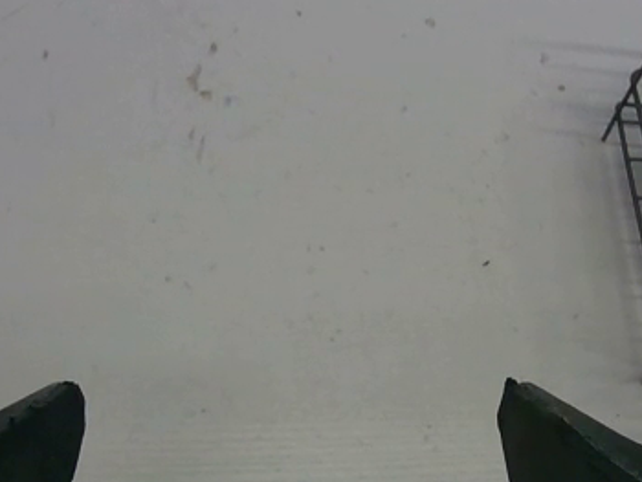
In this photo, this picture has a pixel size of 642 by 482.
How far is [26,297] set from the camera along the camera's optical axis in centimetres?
39.4

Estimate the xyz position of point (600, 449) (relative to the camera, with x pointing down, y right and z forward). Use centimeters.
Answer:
(3.0, 4.1, 10.1)

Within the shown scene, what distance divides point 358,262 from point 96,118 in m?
0.18

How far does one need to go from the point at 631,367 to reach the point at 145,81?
361 millimetres

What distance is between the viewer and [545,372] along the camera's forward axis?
17.13 inches

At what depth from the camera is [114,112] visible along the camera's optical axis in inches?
17.96

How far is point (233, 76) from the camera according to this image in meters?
0.49

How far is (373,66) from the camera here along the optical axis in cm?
51.3

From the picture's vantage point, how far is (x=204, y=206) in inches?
17.30

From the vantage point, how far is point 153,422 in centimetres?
37.7

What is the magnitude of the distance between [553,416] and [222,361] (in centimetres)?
29.8

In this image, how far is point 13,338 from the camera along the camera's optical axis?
0.38 m

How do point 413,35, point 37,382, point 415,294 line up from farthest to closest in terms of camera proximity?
1. point 413,35
2. point 415,294
3. point 37,382

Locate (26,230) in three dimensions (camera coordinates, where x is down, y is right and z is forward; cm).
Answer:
(-0.6, -16.8, 41.1)

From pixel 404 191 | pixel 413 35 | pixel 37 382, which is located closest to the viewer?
pixel 37 382

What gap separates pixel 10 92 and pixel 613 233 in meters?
0.40

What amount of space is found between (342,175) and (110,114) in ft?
0.49

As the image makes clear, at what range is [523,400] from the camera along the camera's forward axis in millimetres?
133

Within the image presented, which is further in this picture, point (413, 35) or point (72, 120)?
point (413, 35)

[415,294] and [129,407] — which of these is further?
[415,294]

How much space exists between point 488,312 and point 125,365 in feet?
0.73

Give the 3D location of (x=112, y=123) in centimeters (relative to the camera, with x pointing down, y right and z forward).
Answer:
(-7.2, -12.9, 45.2)

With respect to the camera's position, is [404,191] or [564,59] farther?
[564,59]
